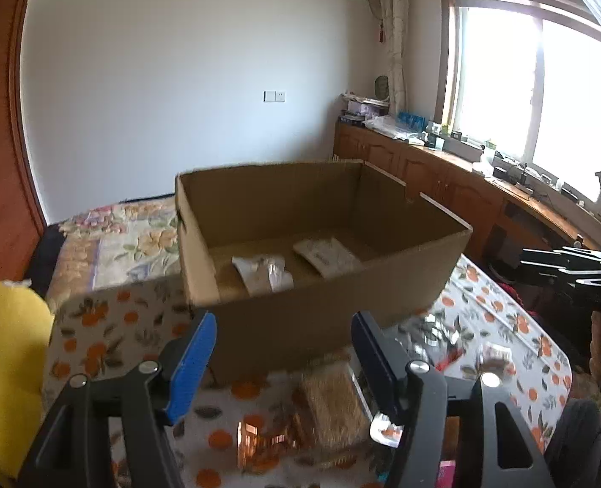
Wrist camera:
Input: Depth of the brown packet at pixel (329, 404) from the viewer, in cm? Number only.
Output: 19.1
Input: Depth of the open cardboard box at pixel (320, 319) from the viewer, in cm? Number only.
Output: 20.1
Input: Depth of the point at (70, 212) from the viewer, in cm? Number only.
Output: 141.5
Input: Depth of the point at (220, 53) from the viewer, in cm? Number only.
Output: 140.3
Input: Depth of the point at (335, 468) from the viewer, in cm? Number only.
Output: 15.4
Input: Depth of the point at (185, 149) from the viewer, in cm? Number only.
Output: 168.5
